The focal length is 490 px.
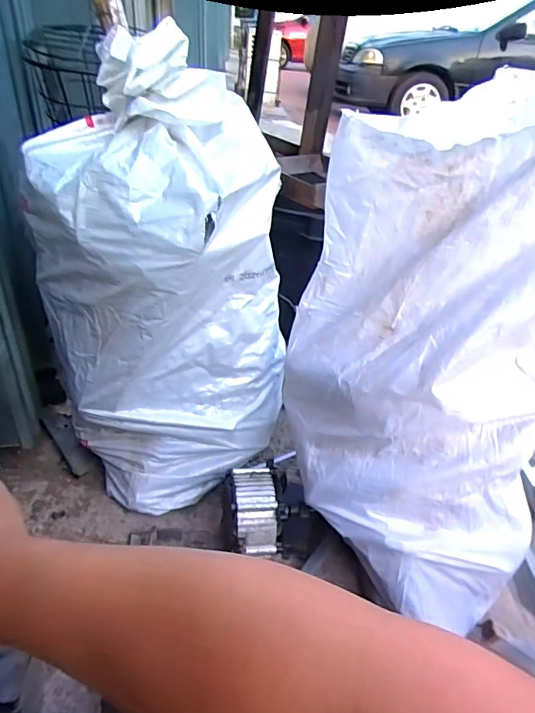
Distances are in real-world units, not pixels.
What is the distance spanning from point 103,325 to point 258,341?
0.230m

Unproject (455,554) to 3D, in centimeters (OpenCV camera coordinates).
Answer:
(24.4, 25.6, 63.8)

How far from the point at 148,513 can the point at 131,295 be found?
0.375 m

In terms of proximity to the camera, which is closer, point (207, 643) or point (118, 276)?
point (207, 643)

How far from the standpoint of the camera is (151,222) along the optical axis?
54.9 centimetres

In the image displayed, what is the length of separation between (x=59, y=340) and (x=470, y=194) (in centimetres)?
61.2

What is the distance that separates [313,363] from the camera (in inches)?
25.96

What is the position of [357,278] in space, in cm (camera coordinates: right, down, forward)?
(11.4, -9.9, 62.4)

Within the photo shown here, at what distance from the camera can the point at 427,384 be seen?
530mm

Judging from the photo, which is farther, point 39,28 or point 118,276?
point 39,28

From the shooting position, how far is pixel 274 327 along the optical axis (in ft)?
2.540

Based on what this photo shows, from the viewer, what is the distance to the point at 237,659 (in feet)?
0.531

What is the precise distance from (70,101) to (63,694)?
1090 millimetres

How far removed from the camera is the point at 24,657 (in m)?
0.450

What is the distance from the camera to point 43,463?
87.0 centimetres

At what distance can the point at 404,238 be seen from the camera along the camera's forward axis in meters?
0.579

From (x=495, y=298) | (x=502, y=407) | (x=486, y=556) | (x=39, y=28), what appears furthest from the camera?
(x=39, y=28)

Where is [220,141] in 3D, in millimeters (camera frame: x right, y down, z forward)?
(-59, -271, 623)

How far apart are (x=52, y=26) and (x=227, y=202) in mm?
946

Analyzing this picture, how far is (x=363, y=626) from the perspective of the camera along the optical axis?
0.159 meters

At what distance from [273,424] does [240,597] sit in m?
0.647

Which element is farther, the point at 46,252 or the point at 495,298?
the point at 46,252

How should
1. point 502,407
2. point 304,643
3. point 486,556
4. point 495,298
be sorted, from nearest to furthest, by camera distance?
point 304,643
point 495,298
point 502,407
point 486,556
